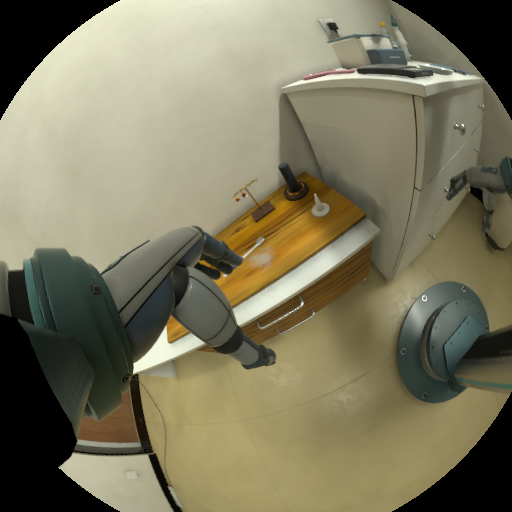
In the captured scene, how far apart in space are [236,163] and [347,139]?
38.0cm

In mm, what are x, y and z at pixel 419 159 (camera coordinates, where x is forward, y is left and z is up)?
(191, -313, 185)

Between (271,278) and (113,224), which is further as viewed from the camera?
(113,224)

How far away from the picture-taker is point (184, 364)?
3.337 ft

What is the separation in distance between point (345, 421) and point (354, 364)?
0.280 m

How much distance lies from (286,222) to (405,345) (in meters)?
0.700

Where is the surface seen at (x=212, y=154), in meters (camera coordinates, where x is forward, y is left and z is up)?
(0.511, 0.148, 0.345)

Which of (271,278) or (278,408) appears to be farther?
(278,408)

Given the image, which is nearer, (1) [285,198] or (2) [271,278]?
(2) [271,278]

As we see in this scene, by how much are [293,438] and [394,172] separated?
108.3cm

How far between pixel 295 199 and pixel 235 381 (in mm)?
957

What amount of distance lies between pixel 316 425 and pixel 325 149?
113.9 centimetres

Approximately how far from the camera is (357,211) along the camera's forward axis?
44.3cm

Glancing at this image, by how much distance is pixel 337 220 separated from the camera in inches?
18.39

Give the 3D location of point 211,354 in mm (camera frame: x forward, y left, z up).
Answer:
(960, 282, -624)

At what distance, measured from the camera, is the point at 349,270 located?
53.3cm

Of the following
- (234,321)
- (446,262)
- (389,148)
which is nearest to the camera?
(234,321)

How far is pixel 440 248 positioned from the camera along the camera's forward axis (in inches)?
21.27

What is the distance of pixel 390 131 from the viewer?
21.1 cm

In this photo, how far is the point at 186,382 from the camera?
92.8 centimetres

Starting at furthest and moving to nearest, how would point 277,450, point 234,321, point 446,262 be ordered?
point 446,262 → point 277,450 → point 234,321

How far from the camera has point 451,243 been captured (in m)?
0.502

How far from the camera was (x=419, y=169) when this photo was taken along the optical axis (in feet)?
0.678
